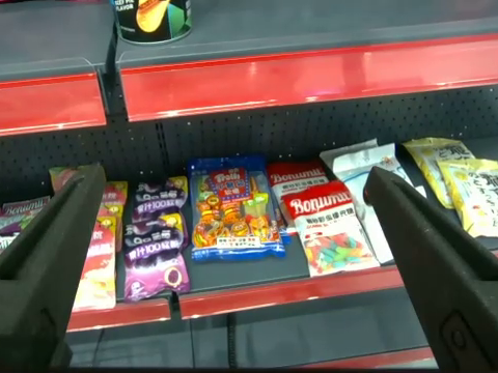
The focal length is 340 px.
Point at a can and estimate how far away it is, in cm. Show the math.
Pixel: (154, 21)
Edge pixels: (116, 21), (190, 21)
Apparent size = 190 − 116 = 74 px
Real size ≈ 6.0 cm
Depth = focal length × real size ÷ apparent size = 340 × 6.0 ÷ 74 = 27.6 cm
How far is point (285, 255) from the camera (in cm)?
60.1
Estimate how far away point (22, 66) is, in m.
0.248
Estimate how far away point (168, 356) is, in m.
0.873
